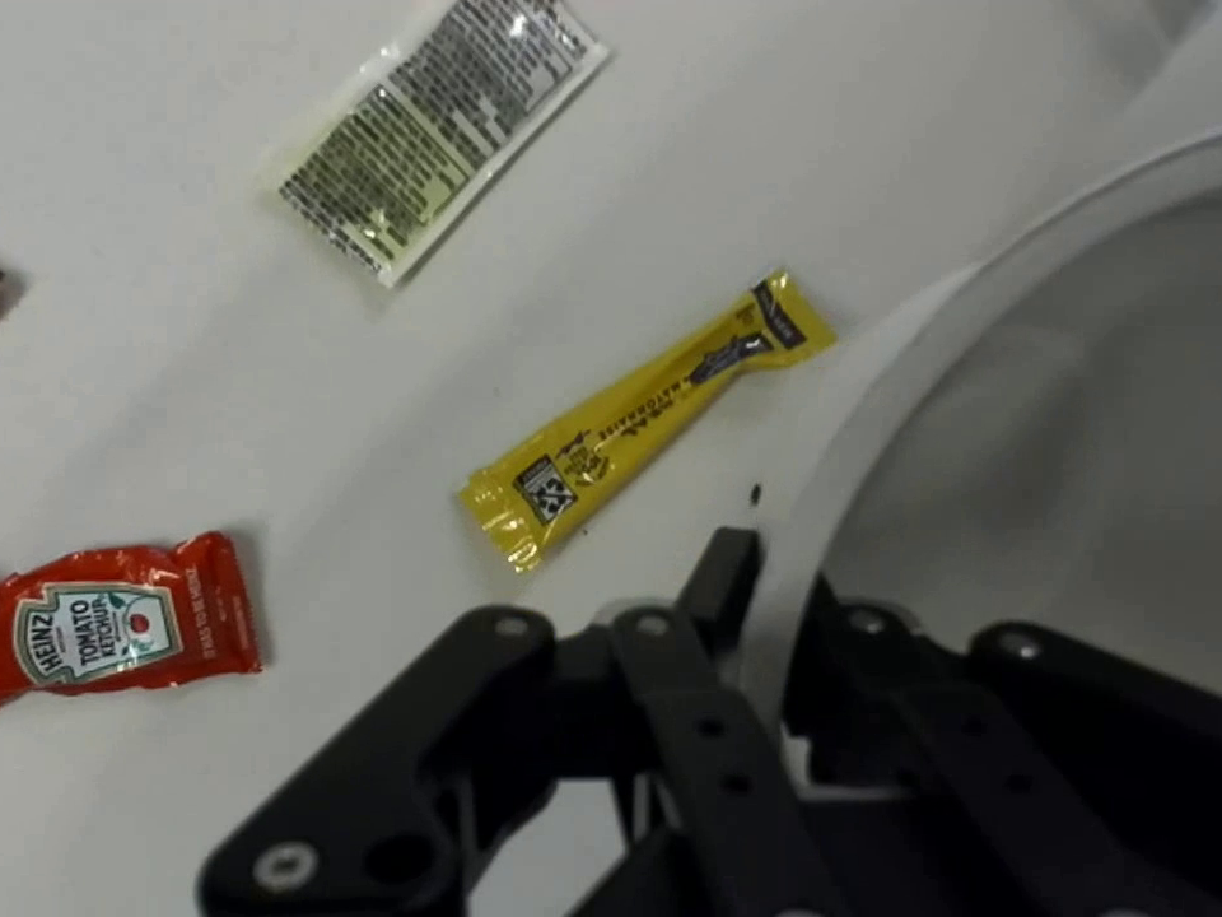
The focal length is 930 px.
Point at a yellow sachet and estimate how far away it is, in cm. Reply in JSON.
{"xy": [652, 414], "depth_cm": 25.3}
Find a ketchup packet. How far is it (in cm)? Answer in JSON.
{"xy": [94, 627], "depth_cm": 21.8}
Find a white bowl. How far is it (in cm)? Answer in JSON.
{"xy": [1185, 422], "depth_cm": 18.5}
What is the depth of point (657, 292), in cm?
24.6
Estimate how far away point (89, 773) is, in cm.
23.4
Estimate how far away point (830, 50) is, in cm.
24.2
